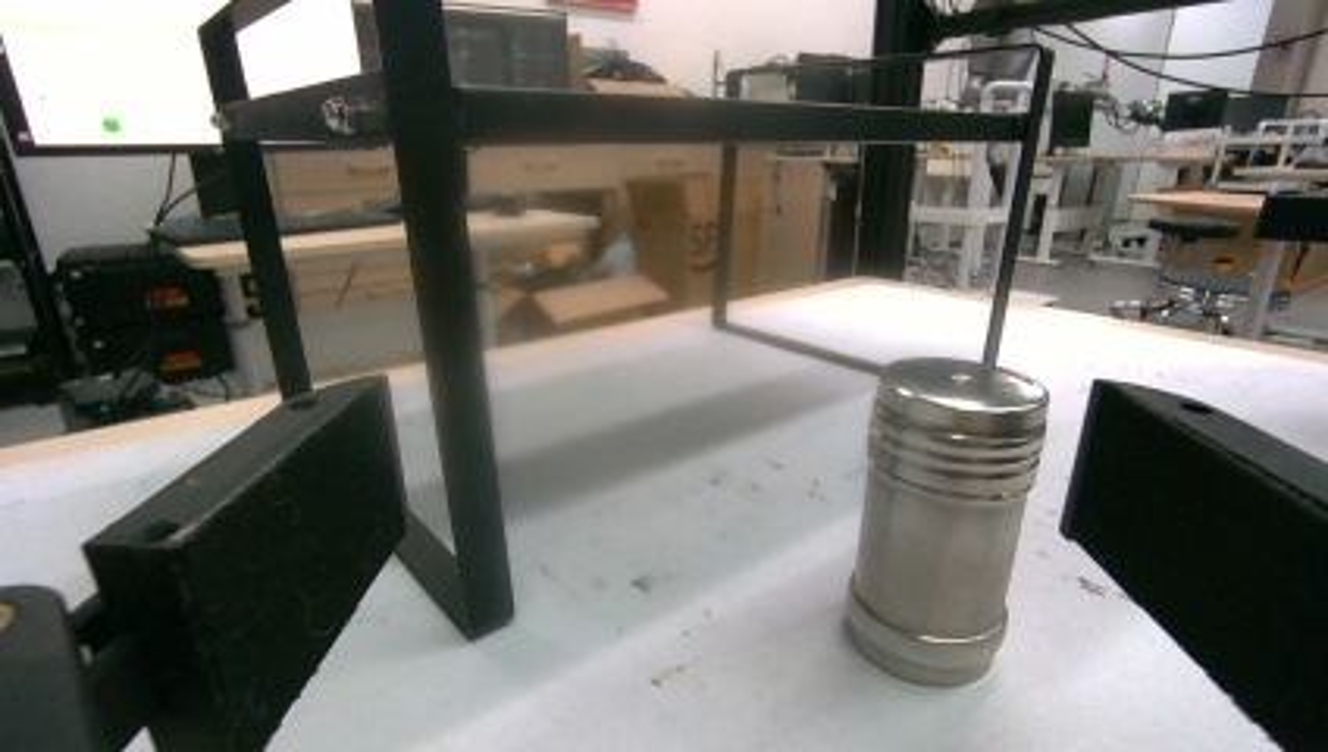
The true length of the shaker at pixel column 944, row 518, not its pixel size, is 8.6 centimetres.
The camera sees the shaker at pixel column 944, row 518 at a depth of 16.3 centimetres.
